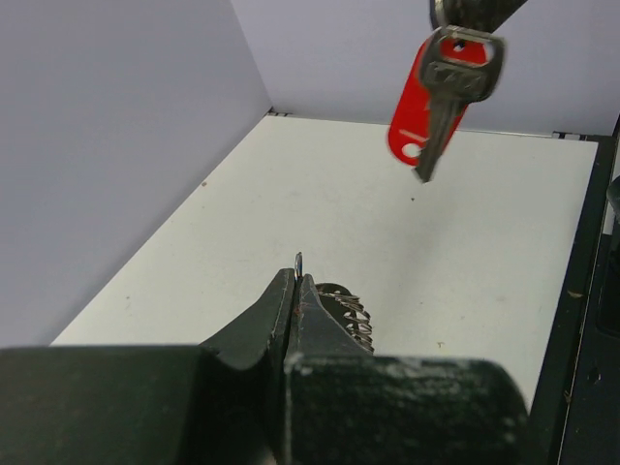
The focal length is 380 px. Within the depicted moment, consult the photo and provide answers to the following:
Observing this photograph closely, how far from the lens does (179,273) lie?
0.684 meters

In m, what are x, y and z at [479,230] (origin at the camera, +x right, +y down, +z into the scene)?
(0.252, -0.010, 0.559)

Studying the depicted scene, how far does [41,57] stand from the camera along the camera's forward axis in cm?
56.3

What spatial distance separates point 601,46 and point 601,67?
1.26 inches

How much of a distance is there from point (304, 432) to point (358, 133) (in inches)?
32.25

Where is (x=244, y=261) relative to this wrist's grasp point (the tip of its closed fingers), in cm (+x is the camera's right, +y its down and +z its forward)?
(-10.4, 2.5, 50.8)

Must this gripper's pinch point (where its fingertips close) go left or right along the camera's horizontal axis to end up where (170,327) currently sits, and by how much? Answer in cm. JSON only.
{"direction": "left", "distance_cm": 21.6}

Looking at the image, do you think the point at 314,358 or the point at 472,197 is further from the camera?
the point at 472,197

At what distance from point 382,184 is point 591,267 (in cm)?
33.3

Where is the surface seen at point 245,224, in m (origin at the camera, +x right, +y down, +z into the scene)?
(-0.118, -0.024, 0.721)

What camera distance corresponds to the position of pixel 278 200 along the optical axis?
0.739 meters

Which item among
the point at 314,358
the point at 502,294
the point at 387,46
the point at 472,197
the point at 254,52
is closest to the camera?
the point at 314,358

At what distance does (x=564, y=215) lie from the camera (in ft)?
1.751

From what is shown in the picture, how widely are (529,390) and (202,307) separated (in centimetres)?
46.3

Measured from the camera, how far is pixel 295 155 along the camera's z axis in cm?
82.1

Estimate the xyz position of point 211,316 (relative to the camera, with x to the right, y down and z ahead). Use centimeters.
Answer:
(-15.1, 12.5, 59.9)

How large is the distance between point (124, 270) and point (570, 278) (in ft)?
2.403

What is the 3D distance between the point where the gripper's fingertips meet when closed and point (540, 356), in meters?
0.401

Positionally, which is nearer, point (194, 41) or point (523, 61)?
point (523, 61)

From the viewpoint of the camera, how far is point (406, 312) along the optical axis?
0.506m

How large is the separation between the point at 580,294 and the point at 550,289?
32 millimetres

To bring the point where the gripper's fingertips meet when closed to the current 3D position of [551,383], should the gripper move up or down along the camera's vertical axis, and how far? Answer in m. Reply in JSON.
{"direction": "down", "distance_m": 0.141}

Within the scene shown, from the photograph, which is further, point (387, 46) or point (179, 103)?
point (179, 103)

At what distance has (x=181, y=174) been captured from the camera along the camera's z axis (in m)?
0.818

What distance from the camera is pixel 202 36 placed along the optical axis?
31.00 inches

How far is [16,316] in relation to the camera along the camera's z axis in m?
0.614

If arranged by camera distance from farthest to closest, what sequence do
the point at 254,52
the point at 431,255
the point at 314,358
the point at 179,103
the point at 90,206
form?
the point at 254,52 > the point at 179,103 > the point at 90,206 > the point at 431,255 > the point at 314,358
